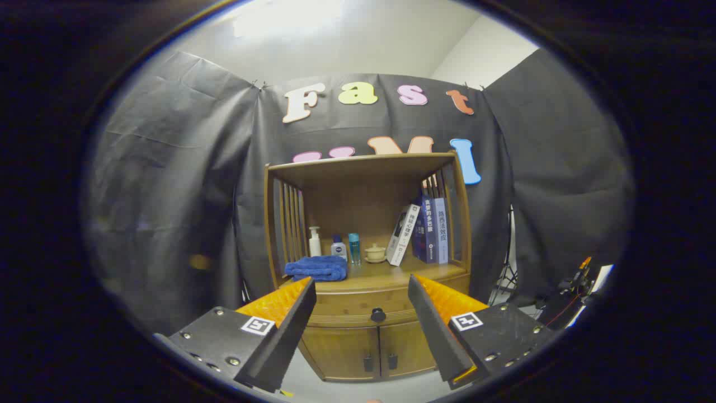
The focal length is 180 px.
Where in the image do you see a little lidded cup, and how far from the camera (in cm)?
(375, 253), 67.5 cm

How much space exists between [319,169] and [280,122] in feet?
2.10

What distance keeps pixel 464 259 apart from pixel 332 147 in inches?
31.21

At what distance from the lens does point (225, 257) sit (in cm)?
65.1

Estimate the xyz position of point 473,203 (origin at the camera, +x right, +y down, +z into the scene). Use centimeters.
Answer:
(61.7, -3.4, 87.1)

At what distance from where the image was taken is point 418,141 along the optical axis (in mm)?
877

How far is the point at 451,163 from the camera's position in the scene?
49.2 centimetres

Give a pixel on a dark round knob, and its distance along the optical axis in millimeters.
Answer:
(378, 315), 391 millimeters

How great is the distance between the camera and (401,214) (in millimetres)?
740

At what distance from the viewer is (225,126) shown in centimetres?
64.4

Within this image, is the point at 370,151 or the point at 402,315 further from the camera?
the point at 370,151

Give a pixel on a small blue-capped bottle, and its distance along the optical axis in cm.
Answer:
(338,247), 71.5 cm

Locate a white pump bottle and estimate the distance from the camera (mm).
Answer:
[315, 242], 713 mm

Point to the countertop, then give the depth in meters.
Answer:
(391, 275), 0.523 meters

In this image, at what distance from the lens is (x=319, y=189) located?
799 mm

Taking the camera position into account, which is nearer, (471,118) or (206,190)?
(206,190)

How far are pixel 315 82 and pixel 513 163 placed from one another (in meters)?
1.45

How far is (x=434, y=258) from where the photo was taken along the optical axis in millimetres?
580

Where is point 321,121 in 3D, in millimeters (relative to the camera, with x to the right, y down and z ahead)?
(-209, -536, 866)

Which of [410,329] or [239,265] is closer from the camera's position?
[410,329]

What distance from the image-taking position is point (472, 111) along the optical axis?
0.93 meters

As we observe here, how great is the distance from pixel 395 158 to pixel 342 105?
685 mm

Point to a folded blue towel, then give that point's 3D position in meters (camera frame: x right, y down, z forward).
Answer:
[316, 268], at (-0.127, 0.197, 0.494)
